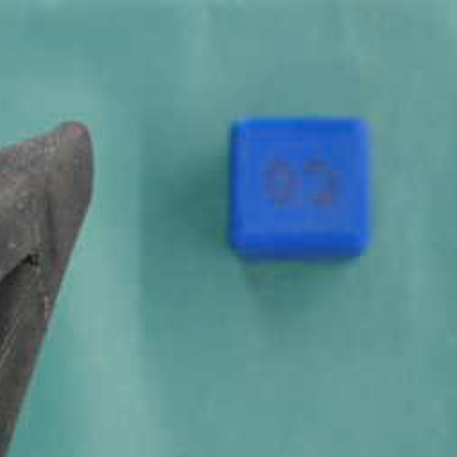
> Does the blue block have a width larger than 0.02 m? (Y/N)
Y
